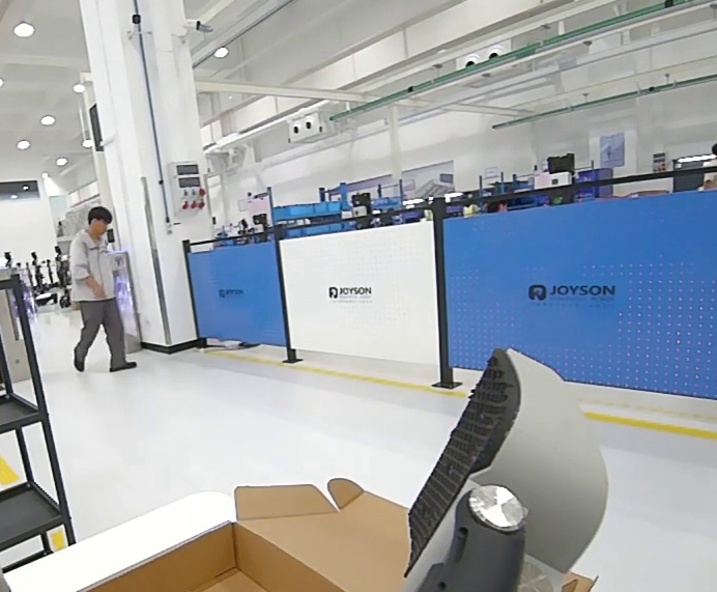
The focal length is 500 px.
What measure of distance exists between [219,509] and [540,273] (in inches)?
100.87

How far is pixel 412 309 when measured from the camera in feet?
11.235

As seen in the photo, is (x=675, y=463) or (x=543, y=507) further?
(x=675, y=463)

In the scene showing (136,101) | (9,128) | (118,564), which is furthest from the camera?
(9,128)

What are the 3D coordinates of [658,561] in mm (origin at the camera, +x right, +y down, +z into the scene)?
(898, 803, 1654)

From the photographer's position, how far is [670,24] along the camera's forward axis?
200.69 inches

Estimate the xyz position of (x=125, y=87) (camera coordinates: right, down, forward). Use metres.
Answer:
(-1.592, -1.431, 3.277)

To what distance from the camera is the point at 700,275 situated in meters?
2.601

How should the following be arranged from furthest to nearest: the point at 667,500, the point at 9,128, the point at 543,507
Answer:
1. the point at 9,128
2. the point at 667,500
3. the point at 543,507

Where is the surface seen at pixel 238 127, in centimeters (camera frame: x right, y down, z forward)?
(-142.5, -193.4, 581.8)

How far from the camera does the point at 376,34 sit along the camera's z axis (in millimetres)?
5755

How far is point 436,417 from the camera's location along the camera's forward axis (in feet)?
9.311

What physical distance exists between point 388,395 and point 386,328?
54.7 centimetres

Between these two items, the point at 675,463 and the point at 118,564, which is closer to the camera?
the point at 118,564

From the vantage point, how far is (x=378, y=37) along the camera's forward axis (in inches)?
225.87

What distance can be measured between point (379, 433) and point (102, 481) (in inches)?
56.04

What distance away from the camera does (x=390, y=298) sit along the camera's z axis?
11.481 feet

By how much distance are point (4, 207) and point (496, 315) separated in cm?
480.1

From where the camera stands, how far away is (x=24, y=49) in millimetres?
4630

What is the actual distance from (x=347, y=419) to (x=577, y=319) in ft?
4.318

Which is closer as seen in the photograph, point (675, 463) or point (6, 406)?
point (6, 406)

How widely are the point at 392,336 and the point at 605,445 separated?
57.21 inches

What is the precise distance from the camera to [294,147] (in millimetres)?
5946
